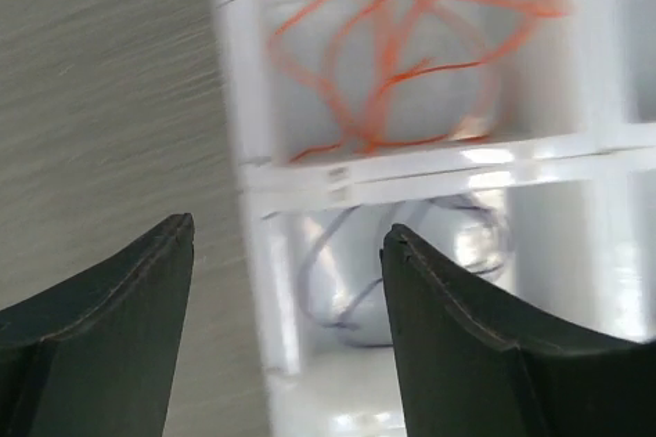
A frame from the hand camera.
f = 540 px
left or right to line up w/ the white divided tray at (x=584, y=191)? From what I can see, right.
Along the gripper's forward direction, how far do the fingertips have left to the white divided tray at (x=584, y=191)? Roughly 2.7 in ahead of the tips.
